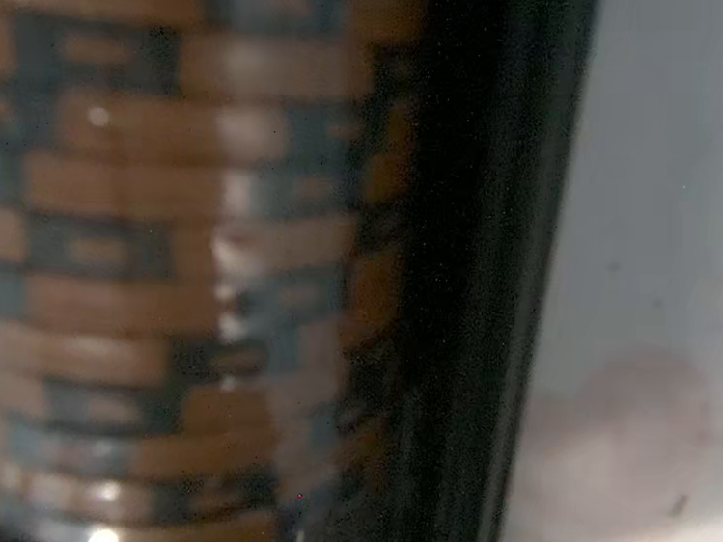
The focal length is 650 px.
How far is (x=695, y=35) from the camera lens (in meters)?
0.071

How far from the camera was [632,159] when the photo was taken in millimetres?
77

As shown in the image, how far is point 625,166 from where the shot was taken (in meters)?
0.077

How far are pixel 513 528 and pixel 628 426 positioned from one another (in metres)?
0.024

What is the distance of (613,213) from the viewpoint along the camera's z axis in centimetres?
8.0

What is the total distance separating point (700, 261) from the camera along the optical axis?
8.0 centimetres

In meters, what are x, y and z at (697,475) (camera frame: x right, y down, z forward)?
(0.048, 0.027, 0.090)

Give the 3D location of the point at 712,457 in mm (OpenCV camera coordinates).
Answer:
(49, 24, 89)

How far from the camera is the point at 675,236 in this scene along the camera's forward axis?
0.260 ft

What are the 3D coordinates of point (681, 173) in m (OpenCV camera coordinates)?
(0.039, -0.011, 0.076)

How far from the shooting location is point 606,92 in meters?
0.075

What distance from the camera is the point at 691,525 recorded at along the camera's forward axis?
0.305ft

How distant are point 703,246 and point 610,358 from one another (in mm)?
18

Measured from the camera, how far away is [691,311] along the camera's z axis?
0.269 ft
